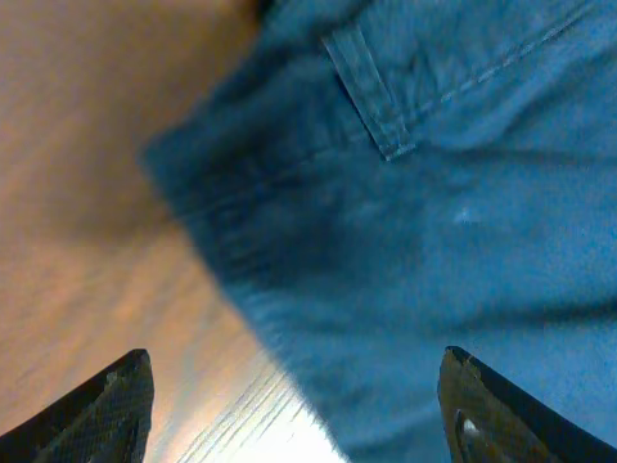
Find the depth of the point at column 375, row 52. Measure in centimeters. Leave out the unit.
18.3
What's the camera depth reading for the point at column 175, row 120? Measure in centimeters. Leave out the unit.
16.8
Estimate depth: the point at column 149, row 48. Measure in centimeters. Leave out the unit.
16.7
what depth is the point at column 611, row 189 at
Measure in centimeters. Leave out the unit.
20.5
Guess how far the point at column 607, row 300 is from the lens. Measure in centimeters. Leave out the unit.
20.0
